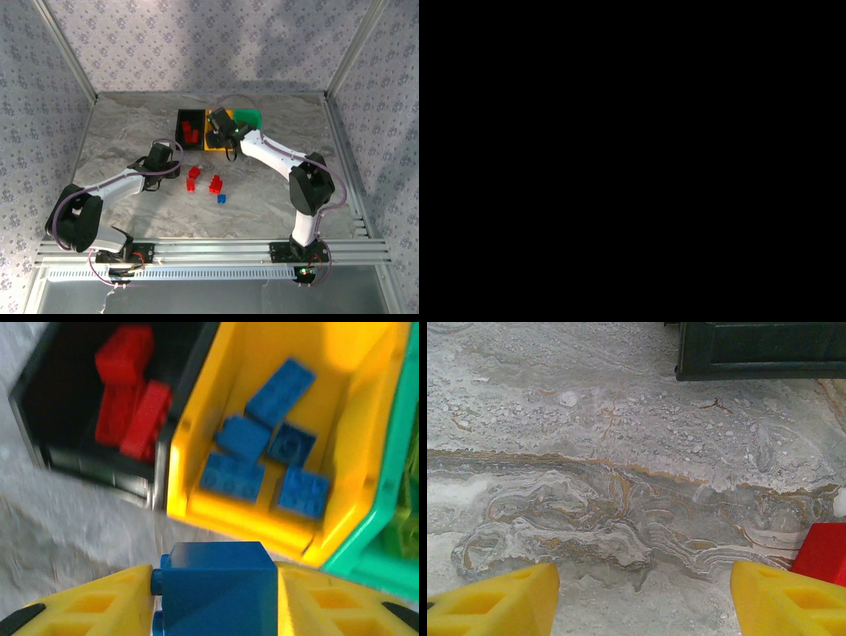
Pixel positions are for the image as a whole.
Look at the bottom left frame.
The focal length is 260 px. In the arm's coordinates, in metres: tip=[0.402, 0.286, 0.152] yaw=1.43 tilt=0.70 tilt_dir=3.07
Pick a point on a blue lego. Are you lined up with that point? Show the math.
Blue lego: pixel (216, 584)
Going straight down, the gripper lands at: (213, 575)
Offset right in the picture ≈ 0.002 m
Offset up in the picture ≈ -0.001 m
Picture right, in the arm's axes = (cos(yaw), sin(yaw)) = (cos(1.43), sin(1.43)) = (0.140, 0.990)
Picture up, in the arm's axes = (-sin(yaw), cos(yaw)) = (-0.990, 0.140)
Move = offset right × picture right + offset up × picture up = 0.002 × (0.140, 0.990) + (-0.001) × (-0.990, 0.140) = (0.001, 0.002) m
Goal = tip + move = (0.402, 0.286) + (0.001, 0.002) = (0.403, 0.288) m
Distance to move = √(0.001² + 0.002²) = 0.002 m
Lined up (within 0.02 m)? 0.002 < 0.02, so yes
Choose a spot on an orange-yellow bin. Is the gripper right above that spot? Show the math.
Orange-yellow bin: pixel (242, 518)
Going straight down, the gripper lands at: (213, 575)
Offset right in the picture ≈ 0.016 m
Offset up in the picture ≈ 0.029 m
Picture right, in the arm's axes = (cos(yaw), sin(yaw)) = (cos(1.43), sin(1.43)) = (0.140, 0.990)
Picture up, in the arm's axes = (-sin(yaw), cos(yaw)) = (-0.990, 0.140)
Move = offset right × picture right + offset up × picture up = 0.016 × (0.140, 0.990) + 0.029 × (-0.990, 0.140) = (-0.026, 0.020) m
Goal = tip + move = (0.402, 0.286) + (-0.026, 0.020) = (0.376, 0.306) m
Distance to move = √((-0.026)² + 0.020²) = 0.033 m
Lined up (within 0.02 m)? 0.033 ≥ 0.02, so no
